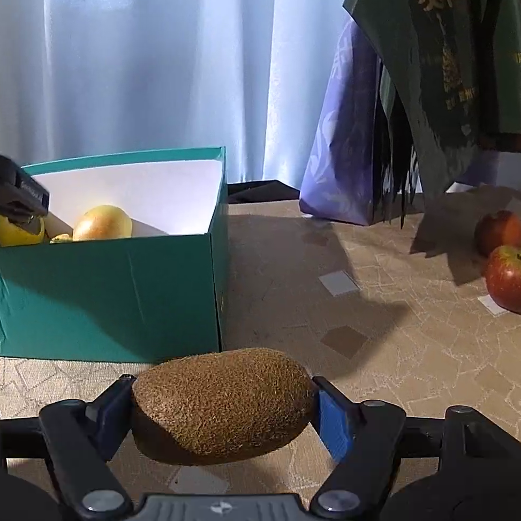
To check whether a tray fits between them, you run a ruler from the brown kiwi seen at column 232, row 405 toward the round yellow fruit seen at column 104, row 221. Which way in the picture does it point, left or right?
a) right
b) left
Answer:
b
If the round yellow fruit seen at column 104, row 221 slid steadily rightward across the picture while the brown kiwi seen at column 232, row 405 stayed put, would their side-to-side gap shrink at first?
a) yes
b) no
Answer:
a
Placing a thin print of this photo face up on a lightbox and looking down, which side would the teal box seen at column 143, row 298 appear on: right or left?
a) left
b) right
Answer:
a
